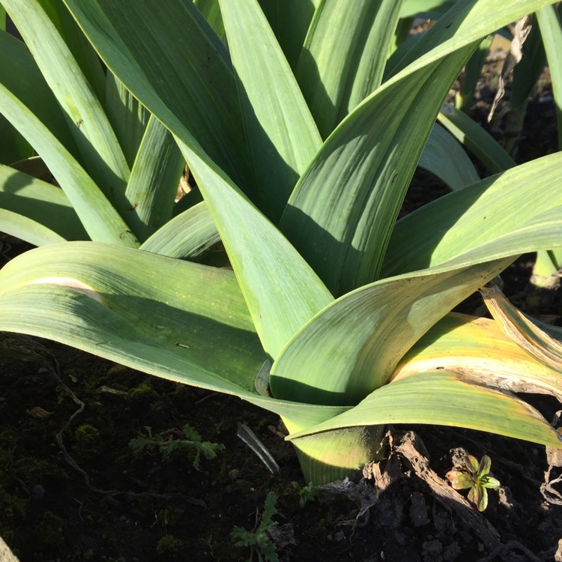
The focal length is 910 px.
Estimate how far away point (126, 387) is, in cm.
65.7
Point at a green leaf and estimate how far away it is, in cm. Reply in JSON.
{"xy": [369, 333], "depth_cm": 47.4}
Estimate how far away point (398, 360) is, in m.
0.513
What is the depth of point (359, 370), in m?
0.497
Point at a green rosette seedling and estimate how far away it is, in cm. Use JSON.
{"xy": [474, 479], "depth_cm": 57.3}
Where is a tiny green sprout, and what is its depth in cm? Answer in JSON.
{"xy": [177, 443], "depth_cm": 60.3}
